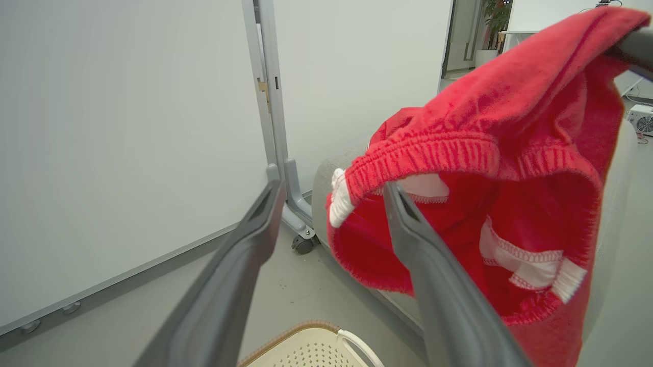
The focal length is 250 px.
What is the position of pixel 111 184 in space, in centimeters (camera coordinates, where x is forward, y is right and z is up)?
(54.3, -48.5, -2.0)

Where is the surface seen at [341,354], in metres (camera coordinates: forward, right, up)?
(0.417, 0.024, -0.306)

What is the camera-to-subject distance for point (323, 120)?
0.884 metres

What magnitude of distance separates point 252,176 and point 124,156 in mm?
323

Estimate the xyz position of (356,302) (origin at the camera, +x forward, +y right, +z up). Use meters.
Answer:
(0.619, 0.074, -0.318)

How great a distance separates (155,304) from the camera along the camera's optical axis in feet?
2.042

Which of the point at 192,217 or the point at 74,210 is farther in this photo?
the point at 192,217

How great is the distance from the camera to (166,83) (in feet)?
1.811

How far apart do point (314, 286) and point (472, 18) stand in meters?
4.949

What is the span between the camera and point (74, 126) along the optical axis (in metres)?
0.471

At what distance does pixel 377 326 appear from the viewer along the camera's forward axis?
1.851ft

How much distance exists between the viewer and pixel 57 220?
49.7cm

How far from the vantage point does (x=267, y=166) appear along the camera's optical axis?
79.7 cm

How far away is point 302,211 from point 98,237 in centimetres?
53.7

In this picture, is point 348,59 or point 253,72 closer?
point 253,72

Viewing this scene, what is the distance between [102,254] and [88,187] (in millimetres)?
174

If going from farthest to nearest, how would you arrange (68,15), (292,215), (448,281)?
(292,215) → (68,15) → (448,281)

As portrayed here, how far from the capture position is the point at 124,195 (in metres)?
0.566

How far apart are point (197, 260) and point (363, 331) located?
0.526m

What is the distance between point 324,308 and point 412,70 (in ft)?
3.388

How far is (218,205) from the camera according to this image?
2.399 feet

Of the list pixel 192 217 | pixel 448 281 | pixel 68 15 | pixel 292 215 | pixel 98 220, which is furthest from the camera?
pixel 292 215

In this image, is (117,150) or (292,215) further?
(292,215)
